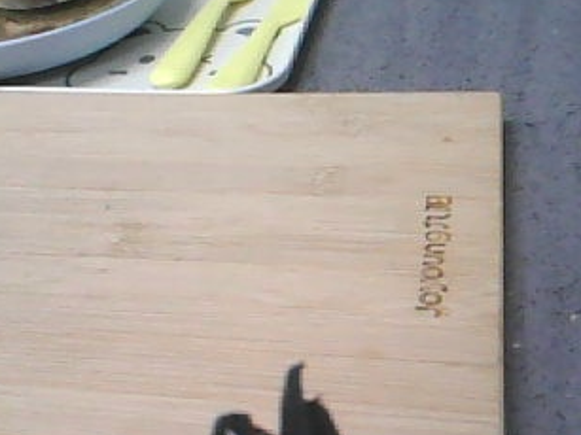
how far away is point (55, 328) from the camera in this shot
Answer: 0.326 m
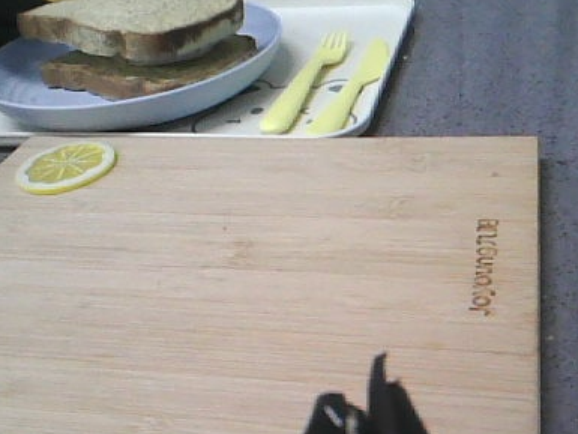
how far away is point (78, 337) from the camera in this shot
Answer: 0.335 m
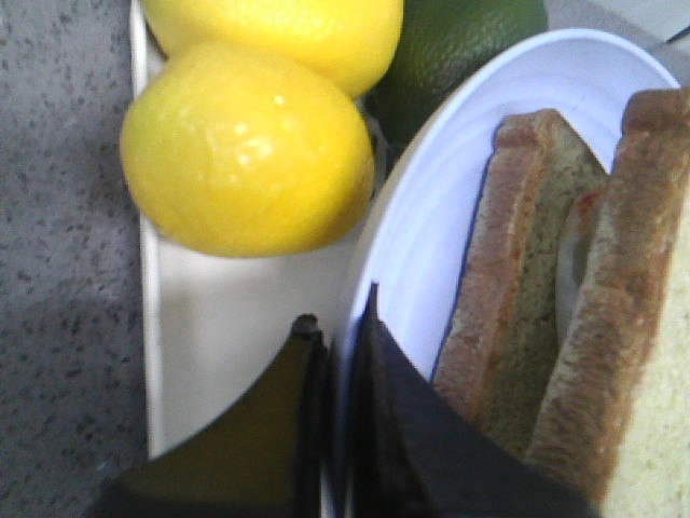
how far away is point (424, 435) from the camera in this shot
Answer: 0.073 m
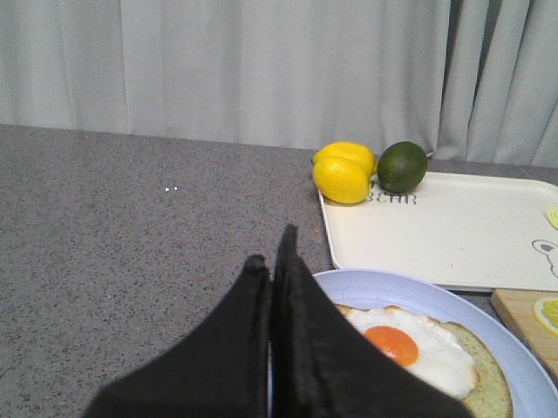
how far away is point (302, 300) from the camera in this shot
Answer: 0.091 m
